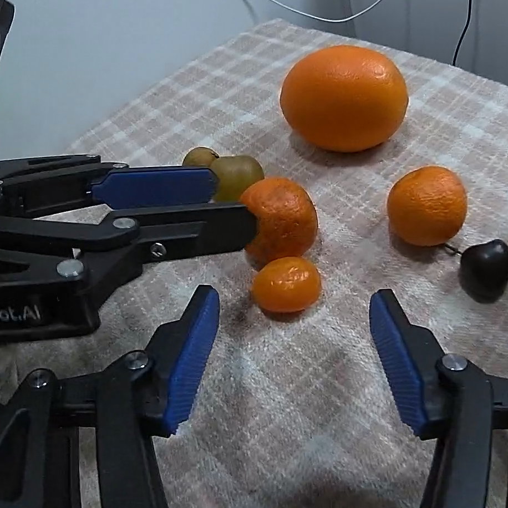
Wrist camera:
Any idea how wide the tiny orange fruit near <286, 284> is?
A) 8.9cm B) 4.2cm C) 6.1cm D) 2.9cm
D
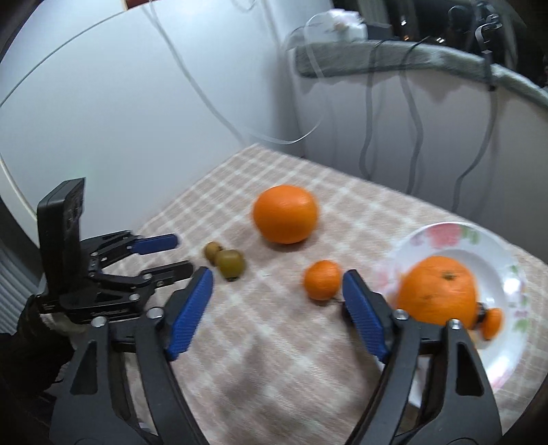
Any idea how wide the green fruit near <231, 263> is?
3.2cm.
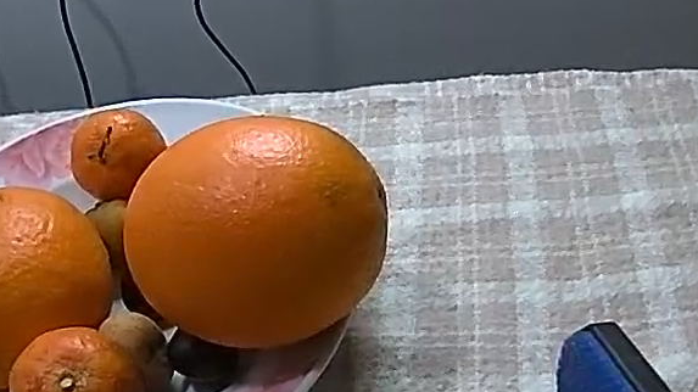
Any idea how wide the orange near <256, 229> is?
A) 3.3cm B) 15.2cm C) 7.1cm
C
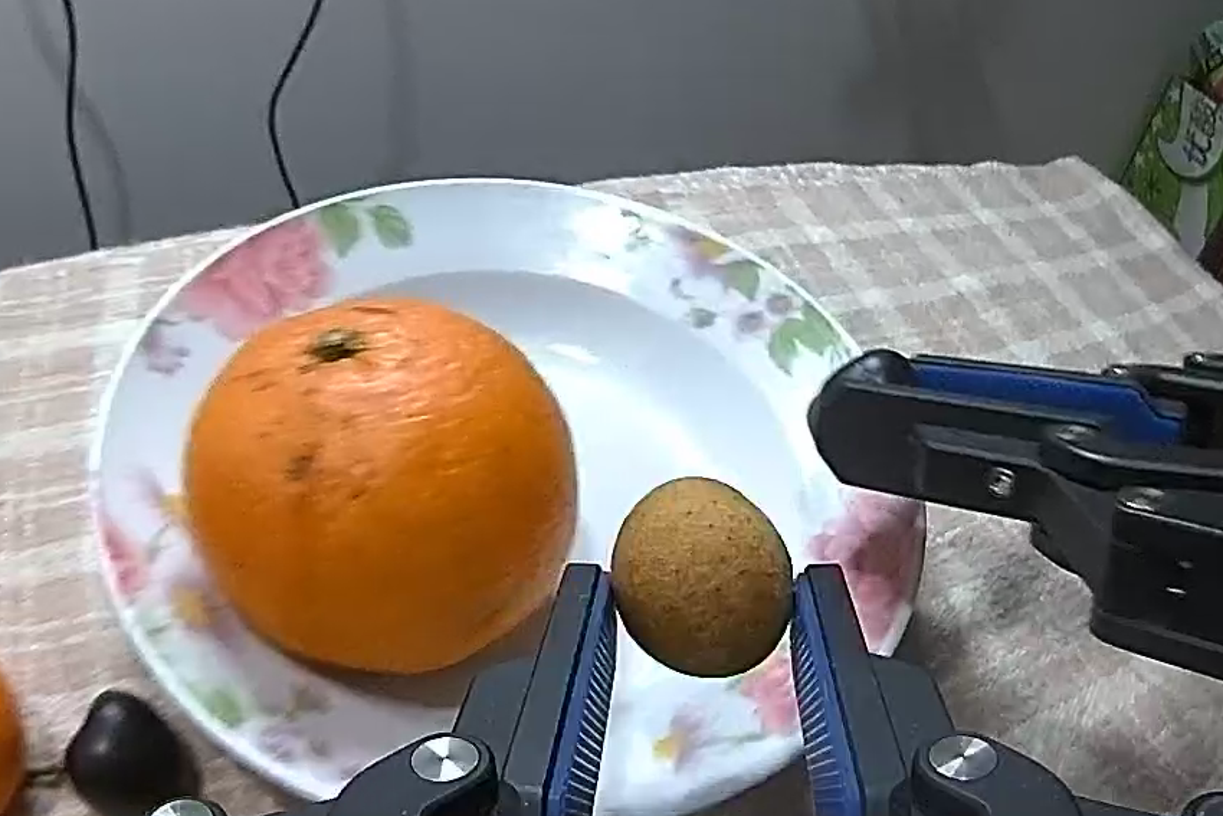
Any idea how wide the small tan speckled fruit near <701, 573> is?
2.4cm.
